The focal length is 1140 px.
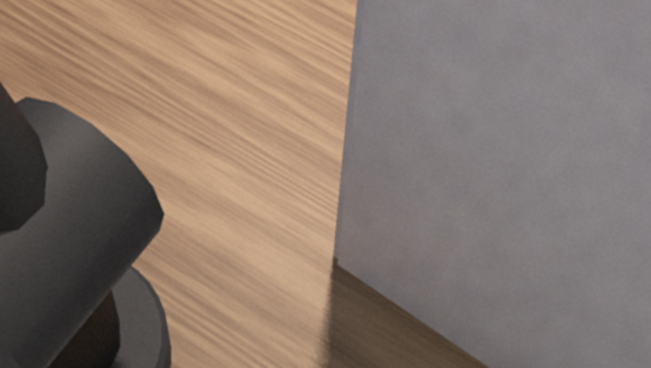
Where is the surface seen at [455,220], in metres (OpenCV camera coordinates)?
(0.075, 0.021, 0.660)

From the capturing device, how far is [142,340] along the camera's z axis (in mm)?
722

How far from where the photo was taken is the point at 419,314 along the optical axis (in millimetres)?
772

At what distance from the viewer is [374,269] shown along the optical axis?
767 millimetres

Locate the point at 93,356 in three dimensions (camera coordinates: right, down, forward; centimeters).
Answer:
(-13.9, 10.4, 67.8)

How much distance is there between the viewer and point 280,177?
83.7cm

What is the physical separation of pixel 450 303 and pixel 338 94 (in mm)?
220

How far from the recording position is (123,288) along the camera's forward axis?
2.435ft

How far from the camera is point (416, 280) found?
2.430 ft

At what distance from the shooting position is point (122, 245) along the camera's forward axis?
608mm

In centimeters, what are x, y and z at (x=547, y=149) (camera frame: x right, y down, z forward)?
(10.9, -1.7, 56.0)

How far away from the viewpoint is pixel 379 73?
60.6 centimetres

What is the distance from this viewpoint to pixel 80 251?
583mm
